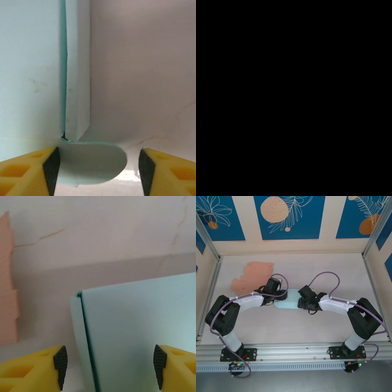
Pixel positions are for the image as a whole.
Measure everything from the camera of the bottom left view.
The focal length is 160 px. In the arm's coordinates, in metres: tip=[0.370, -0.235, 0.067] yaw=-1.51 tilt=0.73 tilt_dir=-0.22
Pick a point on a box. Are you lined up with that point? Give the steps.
Box: at (161, 326)
Spot straight below the gripper: (107, 351)
Error right in the picture ≈ 0.038 m
Error up in the picture ≈ 0.016 m
Picture right, in the arm's axes = (cos(yaw), sin(yaw)) = (cos(-1.51), sin(-1.51)) = (0.061, -0.998)
Picture up, in the arm's axes = (-sin(yaw), cos(yaw)) = (0.998, 0.061)
Move = error right × picture right + error up × picture up = 0.038 × (0.061, -0.998) + 0.016 × (0.998, 0.061) = (0.018, -0.037) m
Goal = tip + move = (0.370, -0.235) + (0.018, -0.037) = (0.388, -0.272) m
Length of the move = √(0.018² + (-0.037)²) = 0.041 m
Lined up (within 0.02 m)? 0.041 ≥ 0.02, so no
